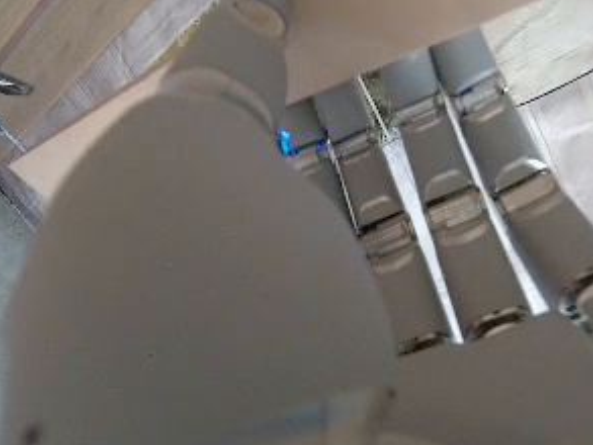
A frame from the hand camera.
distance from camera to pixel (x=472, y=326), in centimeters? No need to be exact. 10cm
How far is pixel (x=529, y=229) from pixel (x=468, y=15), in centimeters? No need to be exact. 5cm
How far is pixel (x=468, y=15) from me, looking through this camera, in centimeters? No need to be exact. 10cm
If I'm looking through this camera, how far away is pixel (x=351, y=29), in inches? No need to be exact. 4in
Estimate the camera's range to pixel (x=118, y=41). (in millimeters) 658mm
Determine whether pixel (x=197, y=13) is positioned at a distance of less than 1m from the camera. Yes
